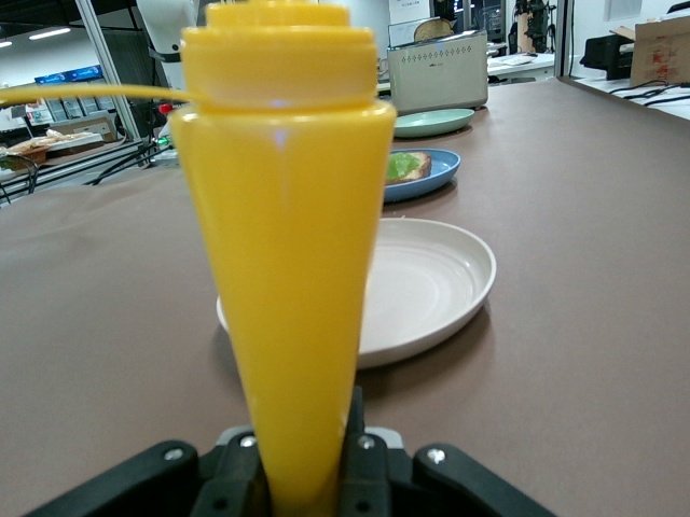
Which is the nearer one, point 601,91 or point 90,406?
point 90,406

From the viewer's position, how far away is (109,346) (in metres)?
0.310

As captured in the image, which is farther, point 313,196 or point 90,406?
point 90,406

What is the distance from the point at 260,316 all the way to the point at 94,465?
19.9 centimetres

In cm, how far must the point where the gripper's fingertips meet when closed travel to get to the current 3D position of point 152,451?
6.8

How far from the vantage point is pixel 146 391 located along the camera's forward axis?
25.6 centimetres

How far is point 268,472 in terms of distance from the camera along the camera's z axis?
11.0cm

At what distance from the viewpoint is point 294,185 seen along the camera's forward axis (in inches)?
2.45

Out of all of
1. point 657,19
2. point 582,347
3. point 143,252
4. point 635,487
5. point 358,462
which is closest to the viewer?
point 358,462

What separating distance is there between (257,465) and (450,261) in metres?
0.244

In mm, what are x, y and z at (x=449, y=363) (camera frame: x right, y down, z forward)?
(57, 58, 233)

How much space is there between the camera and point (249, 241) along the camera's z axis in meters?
0.066

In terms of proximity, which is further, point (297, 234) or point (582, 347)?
point (582, 347)

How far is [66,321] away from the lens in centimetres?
35.9

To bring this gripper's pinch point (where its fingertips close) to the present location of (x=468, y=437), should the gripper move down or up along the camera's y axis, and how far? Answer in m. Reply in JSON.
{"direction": "down", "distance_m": 0.021}

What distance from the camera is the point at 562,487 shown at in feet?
0.526

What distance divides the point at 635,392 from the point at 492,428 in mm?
72

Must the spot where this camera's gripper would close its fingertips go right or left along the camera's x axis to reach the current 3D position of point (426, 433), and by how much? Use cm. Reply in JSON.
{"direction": "right", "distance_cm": 4.7}

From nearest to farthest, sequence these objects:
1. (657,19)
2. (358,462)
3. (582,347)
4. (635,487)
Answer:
(358,462) → (635,487) → (582,347) → (657,19)

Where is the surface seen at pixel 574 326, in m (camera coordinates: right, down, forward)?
(0.134, 0.039, 0.244)

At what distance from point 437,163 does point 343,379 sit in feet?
1.773

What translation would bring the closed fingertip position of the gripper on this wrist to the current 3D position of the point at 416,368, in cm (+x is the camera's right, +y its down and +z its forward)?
(5.0, 0.1, 7.0)

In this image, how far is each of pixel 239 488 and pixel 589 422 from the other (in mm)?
162

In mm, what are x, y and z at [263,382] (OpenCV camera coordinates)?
(-16, 24, 81)

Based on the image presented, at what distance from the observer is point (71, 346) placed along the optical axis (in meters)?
0.319

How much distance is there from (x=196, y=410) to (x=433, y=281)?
17.7cm

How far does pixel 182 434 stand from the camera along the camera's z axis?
0.715ft
